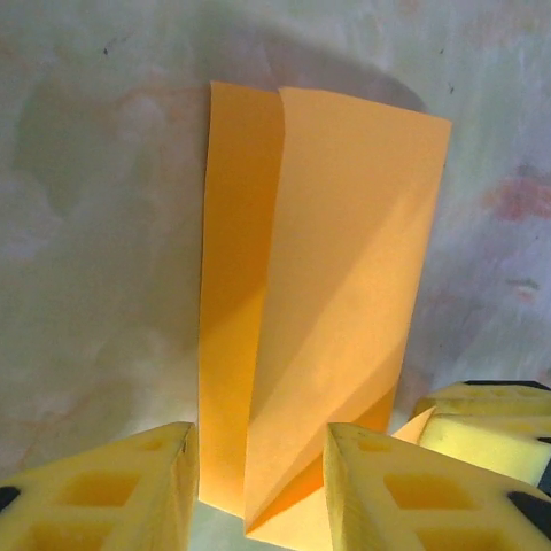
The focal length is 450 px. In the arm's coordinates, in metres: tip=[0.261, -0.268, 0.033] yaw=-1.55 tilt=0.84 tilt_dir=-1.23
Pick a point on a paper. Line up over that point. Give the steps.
Paper: at (347, 253)
Going straight down, the gripper lands at: (213, 390)
Gap right in the image: about 0.043 m
Gap up in the image: about 0.028 m
Image right, in the arm's axes = (cos(yaw), sin(yaw)) = (cos(-1.55), sin(-1.55)) = (0.021, -1.000)
Image up, in the arm's axes = (-sin(yaw), cos(yaw)) = (1.000, 0.021)
Move = gap right * image right + gap up * image up = 0.043 * (0.021, -1.000) + 0.028 * (1.000, 0.021) = (0.029, -0.042) m
New position = tip + move = (0.261, -0.268) + (0.029, -0.042) = (0.290, -0.310) m
Length of the move = sqrt(0.029^2 + (-0.042)^2) = 0.051 m
Already lined up (within 0.02 m)? 0.051 >= 0.02, so no
